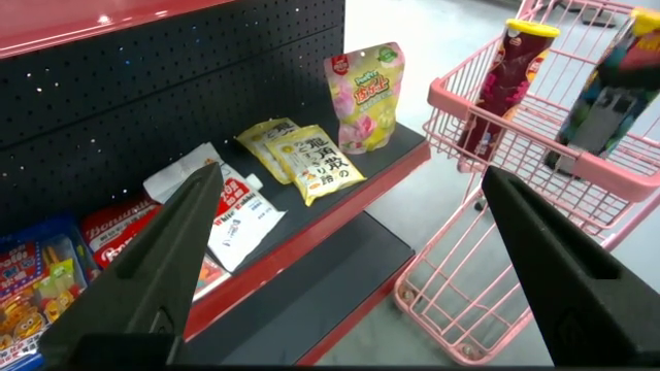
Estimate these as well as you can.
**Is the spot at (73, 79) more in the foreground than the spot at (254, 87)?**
yes

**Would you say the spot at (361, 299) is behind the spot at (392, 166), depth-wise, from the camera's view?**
yes

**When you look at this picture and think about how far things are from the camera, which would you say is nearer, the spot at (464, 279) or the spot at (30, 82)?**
spot at (30, 82)

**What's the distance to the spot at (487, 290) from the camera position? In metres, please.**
0.923

